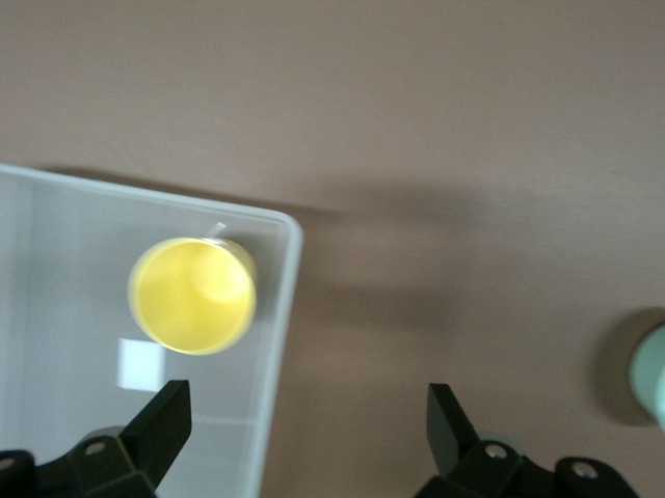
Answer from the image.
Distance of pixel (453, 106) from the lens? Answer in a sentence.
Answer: Pixel (453, 106) is at a depth of 33.1cm.
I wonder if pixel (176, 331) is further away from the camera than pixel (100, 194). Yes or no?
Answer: No.
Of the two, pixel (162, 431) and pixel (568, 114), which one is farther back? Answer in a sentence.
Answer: In this photo, of pixel (162, 431) and pixel (568, 114), the more distant one is pixel (568, 114).
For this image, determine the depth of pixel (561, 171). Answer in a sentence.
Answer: From where the picture was taken, pixel (561, 171) is about 34.3cm away.
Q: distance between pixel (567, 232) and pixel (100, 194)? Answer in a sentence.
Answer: distance from pixel (567, 232) to pixel (100, 194) is roughly 39.9cm
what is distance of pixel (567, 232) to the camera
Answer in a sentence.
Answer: From the look of it, pixel (567, 232) is 35.2cm from the camera.
